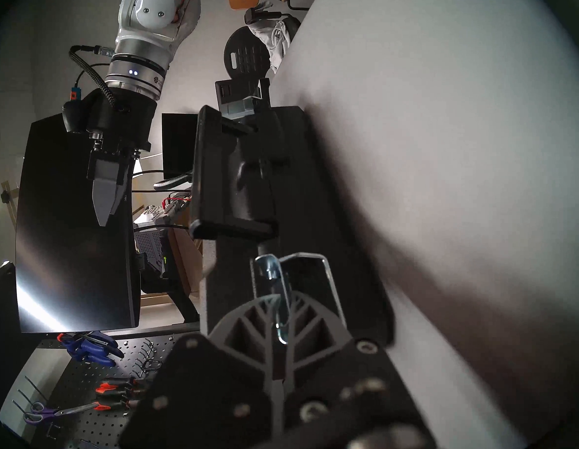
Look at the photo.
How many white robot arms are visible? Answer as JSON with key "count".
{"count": 1}

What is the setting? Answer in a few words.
A workshop or robotics lab

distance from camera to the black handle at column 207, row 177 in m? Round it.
0.13 m

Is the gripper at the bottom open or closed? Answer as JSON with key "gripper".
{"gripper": "closed"}

